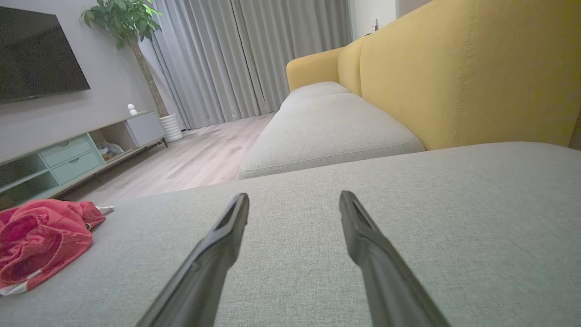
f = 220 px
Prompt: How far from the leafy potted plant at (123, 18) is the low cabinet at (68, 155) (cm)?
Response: about 188.5 cm

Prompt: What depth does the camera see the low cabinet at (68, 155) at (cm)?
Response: about 180.1 cm

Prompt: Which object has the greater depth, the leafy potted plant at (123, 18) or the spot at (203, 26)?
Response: the spot at (203, 26)

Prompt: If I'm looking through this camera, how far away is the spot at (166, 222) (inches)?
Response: about 15.3 in

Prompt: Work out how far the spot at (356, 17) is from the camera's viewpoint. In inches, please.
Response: about 105.0 in

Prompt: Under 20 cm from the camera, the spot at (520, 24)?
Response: no

